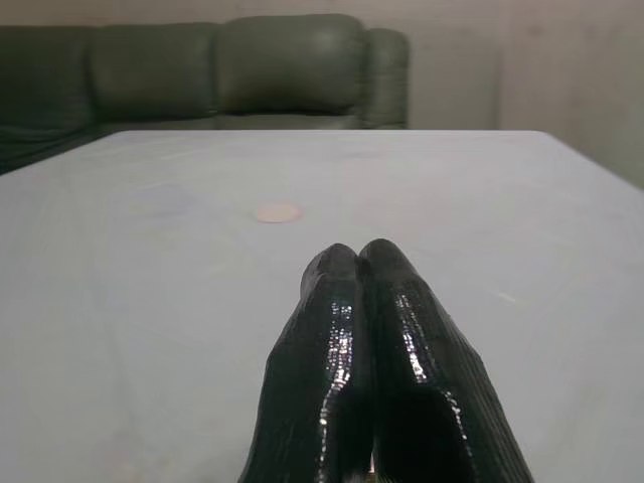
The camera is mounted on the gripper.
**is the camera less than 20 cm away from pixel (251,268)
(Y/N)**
N.

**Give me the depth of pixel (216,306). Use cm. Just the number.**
25.7

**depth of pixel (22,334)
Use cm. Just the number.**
23.6

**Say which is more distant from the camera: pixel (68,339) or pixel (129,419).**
pixel (68,339)

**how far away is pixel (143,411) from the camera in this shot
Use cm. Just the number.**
18.4

